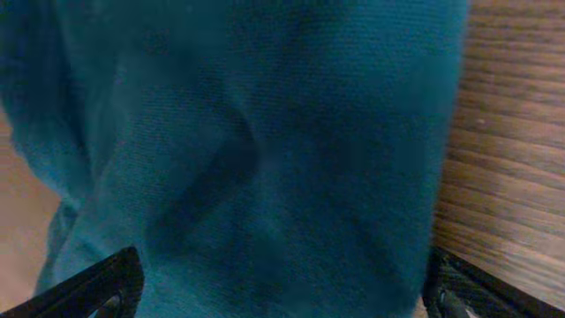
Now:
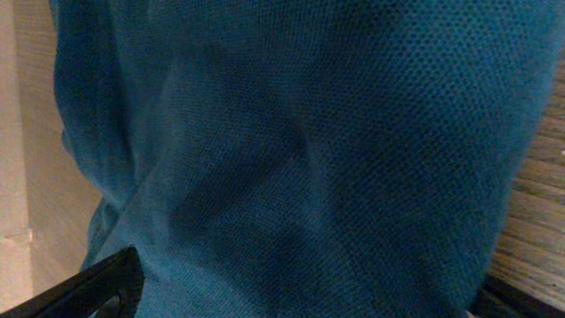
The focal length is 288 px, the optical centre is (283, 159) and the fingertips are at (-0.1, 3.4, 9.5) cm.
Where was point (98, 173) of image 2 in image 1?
[54, 173]
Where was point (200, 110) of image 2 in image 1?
[152, 103]
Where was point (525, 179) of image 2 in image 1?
[453, 148]
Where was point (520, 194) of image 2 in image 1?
[450, 162]
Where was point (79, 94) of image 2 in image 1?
[27, 90]
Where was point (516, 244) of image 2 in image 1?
[450, 207]
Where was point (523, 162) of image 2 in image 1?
[449, 132]
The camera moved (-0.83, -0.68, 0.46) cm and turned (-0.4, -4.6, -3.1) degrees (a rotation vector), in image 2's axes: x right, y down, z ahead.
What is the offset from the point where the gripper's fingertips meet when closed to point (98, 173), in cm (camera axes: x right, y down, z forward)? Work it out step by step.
Match in image 1: (54, 173)
Lens distortion: small
Without the rotation = (54, 173) rotated by (0.4, 4.6, 3.1) degrees = (89, 159)
Parallax in y = 159 - 173 = -14 px
Pixels from centre = 159 - 159 = 0 px
Depth = (focal length * move down - pixels from centre * move ahead) / parallax = (288 * (-0.68) - 0 * 0.46) / (-14) = (-195.84 - 0) / (-14) = -195.84 / (-14) = 14.0 cm
Right of the camera = (x - centre x) * depth / focal length = (98 - 283) * 14.0 / 288 = -9.0 cm
Down from the camera = (y - centre y) * depth / focal length = (173 - 159) * 14.0 / 288 = 0.7 cm
Offset = (right, down, depth) - fingertips = (-9.0, 0.7, 14.0) - (-0.1, 3.4, 9.5) = (-8.9, -2.7, 4.5) cm
Would closing now pinch that exact spot? no
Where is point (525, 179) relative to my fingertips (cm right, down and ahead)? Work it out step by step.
Match in image 1: (453, 148)
Lens distortion: small
Without the rotation = (453, 148) rotated by (0.4, 4.6, 3.1) degrees = (486, 156)
Parallax in x = 486 - 525 = -39 px
Pixels from centre = 486 - 283 = 203 px
Depth = (focal length * move right - pixels from centre * move ahead) / parallax = (288 * (-0.83) - 203 * 0.46) / (-39) = (-239.04 - 93.38) / (-39) = -332.42 / (-39) = 8.5 cm
Right of the camera = (x - centre x) * depth / focal length = (525 - 283) * 8.5 / 288 = 7.1 cm
Down from the camera = (y - centre y) * depth / focal length = (179 - 159) * 8.5 / 288 = 0.6 cm
Offset = (right, down, depth) - fingertips = (7.1, 0.6, 8.5) - (-0.1, 3.4, 9.5) = (7.2, -2.8, -1.0) cm
Would closing now pinch that exact spot? no
